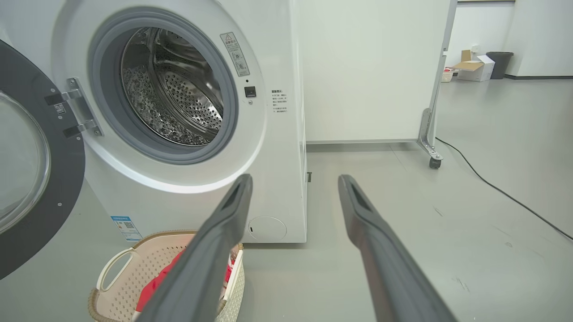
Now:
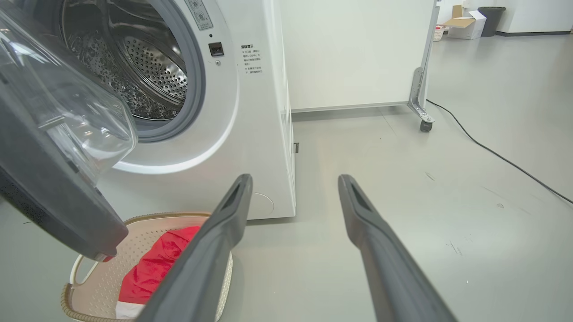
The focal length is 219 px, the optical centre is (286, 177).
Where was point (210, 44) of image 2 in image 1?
[246, 88]
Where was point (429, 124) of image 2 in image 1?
[438, 161]
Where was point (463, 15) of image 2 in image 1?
[472, 59]
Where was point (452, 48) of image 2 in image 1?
[461, 89]
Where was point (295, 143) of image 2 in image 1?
[308, 172]
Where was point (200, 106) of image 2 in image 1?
[230, 137]
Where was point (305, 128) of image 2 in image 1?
[318, 159]
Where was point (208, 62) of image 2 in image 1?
[242, 101]
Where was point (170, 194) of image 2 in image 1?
[192, 213]
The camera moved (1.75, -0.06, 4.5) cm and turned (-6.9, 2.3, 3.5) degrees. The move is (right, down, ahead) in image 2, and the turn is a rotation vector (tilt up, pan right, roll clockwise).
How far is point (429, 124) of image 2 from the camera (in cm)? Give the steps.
Same point in image 1: (438, 161)
Lens distortion: small
Corrected for the turn = (438, 161) rotated by (6.9, -2.3, -3.5) degrees = (426, 126)
Shift in x = 426 - 429 = -3 px, too small to triangulate
Depth by eye ≈ 91.6 cm
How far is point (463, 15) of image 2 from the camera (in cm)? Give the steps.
Same point in image 1: (472, 59)
Lens distortion: too large to triangulate
Depth by eye ≈ 239.2 cm
